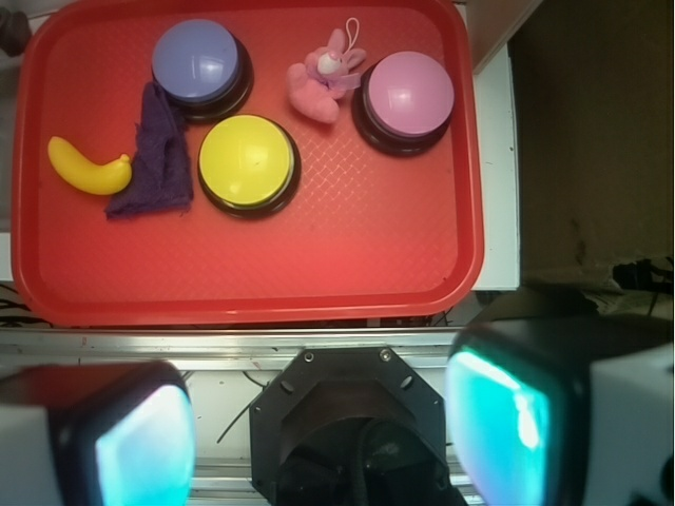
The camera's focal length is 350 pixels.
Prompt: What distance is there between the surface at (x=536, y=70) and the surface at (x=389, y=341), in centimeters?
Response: 28.9 centimeters.

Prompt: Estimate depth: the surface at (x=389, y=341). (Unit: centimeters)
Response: 29.2 centimeters.

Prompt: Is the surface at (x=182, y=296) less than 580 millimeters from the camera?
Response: Yes.

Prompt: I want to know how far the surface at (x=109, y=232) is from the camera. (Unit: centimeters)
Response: 29.6 centimeters.

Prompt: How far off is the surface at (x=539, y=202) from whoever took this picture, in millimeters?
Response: 307 millimeters.

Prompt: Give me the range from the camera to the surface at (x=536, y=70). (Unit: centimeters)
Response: 31.1 centimeters.

